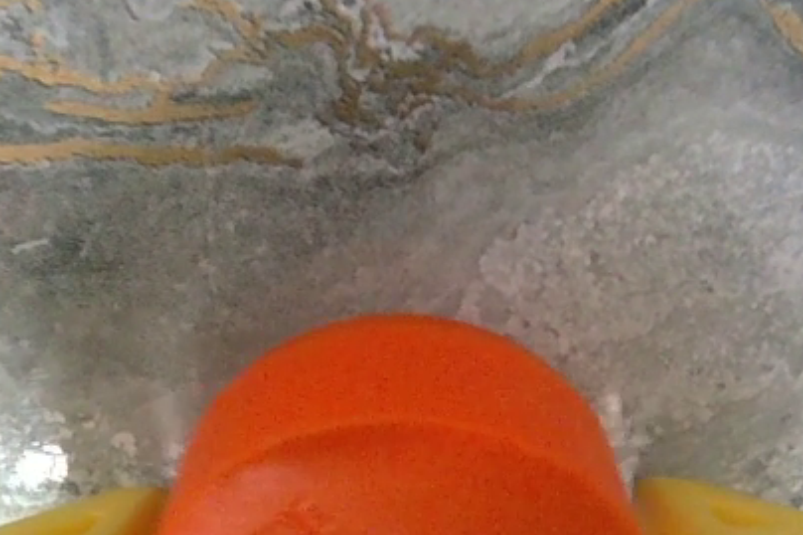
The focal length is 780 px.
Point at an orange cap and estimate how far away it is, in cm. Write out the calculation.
Position in the image: (398, 522)
Edges: (167, 509), (629, 509)
Span in the image = 629 - 167 = 462 px
Real span ≈ 4.4 cm
Distance from the camera = focal length × real span / span in the image = 780 × 4.4 / 462 = 7.4 cm
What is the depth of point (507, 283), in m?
0.083
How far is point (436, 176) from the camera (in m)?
0.078
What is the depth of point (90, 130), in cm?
7.6
